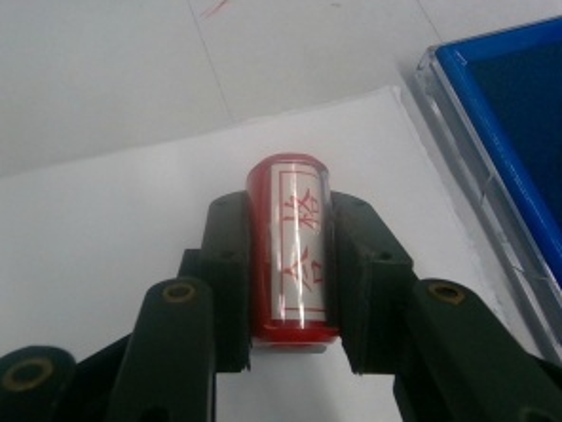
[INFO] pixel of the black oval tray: Not in the image.
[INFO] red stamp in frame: Yep.
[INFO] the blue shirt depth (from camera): Not in the image.
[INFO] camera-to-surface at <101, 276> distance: 126mm.
